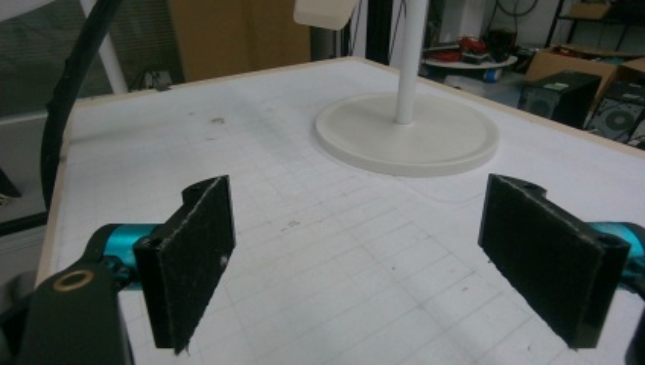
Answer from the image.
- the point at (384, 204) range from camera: 0.275 m
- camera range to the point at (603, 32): 2.584 m
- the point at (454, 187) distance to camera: 0.293 m
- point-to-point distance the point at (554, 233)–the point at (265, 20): 1.864 m
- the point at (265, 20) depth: 1.699 m
